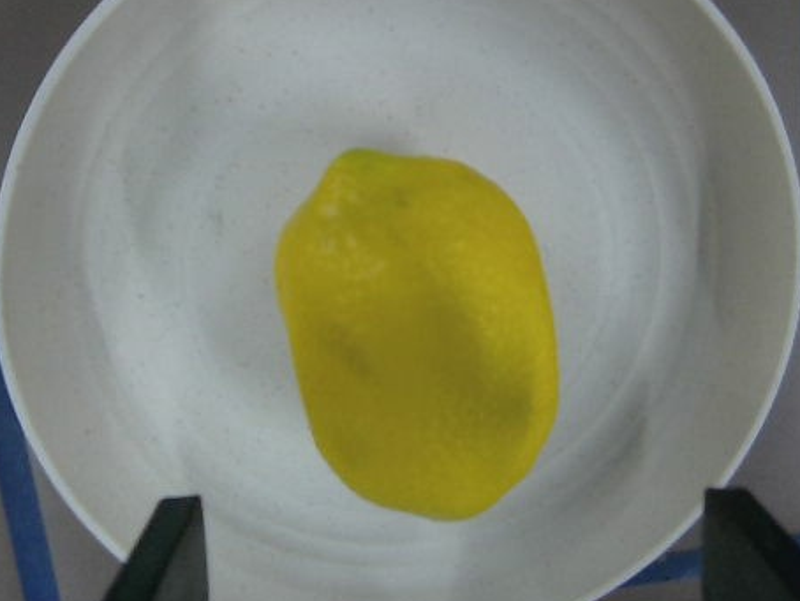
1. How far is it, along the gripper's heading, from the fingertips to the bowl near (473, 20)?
Approximately 6.0 cm
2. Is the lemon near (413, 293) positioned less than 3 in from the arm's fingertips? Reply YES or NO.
YES
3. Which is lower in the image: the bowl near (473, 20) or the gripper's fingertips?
The gripper's fingertips
